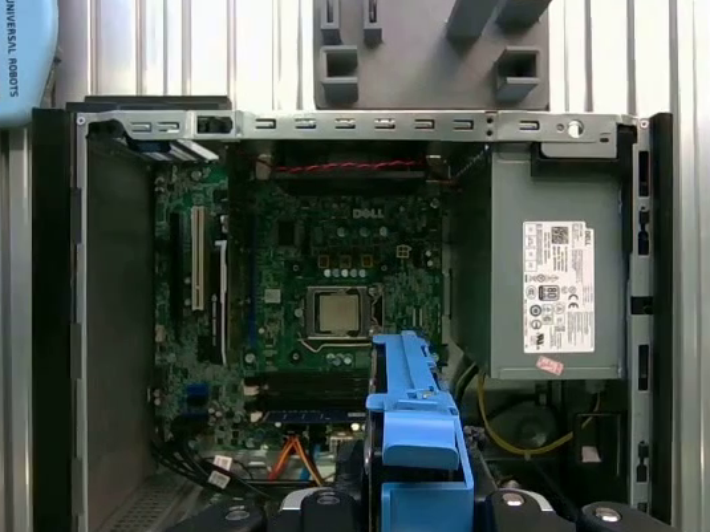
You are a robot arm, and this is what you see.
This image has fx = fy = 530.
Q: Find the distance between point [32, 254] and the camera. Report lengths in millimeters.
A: roughly 292 millimeters
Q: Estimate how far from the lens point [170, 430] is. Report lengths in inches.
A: roughly 17.3 inches
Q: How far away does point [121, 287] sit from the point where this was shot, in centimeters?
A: roughly 37.3 centimeters
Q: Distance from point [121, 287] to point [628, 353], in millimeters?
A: roughly 333 millimeters
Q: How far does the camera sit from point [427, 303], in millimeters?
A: roughly 447 millimeters
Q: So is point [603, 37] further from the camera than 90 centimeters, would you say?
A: no
